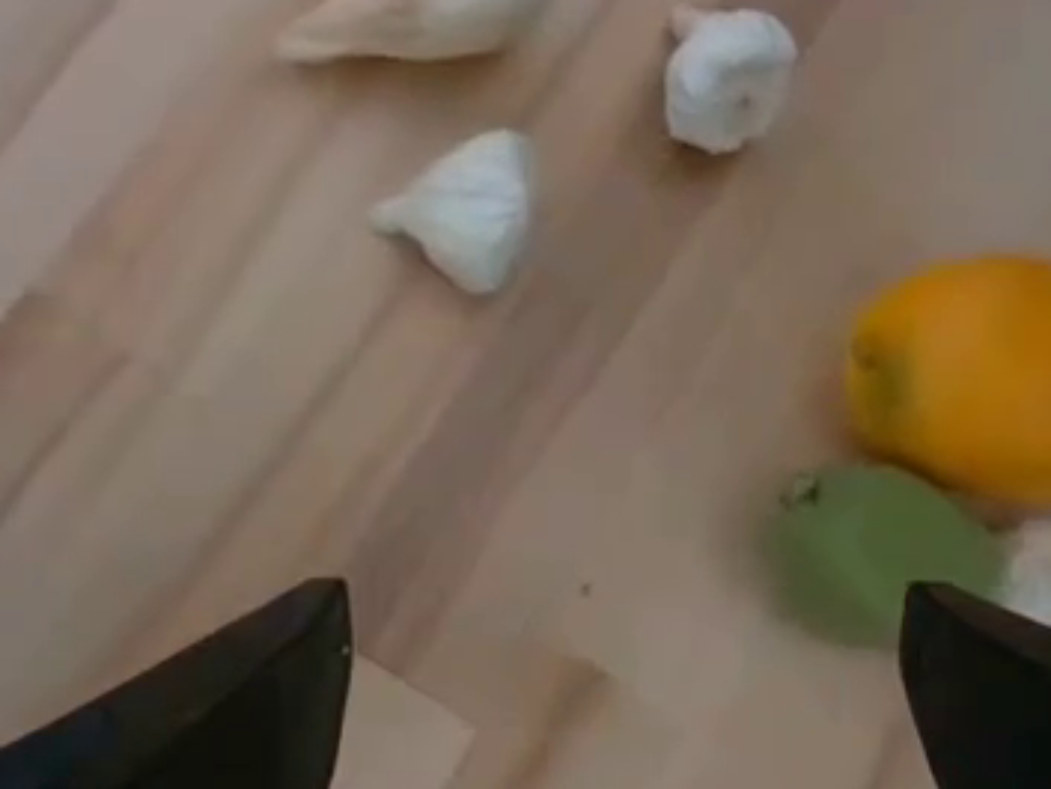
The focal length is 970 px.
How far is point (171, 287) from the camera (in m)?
0.218
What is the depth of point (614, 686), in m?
0.232
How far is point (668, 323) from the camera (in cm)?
24.3
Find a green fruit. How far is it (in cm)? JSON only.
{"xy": [867, 534], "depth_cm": 20.9}
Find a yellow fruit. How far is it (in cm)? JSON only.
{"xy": [1013, 364], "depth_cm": 20.8}
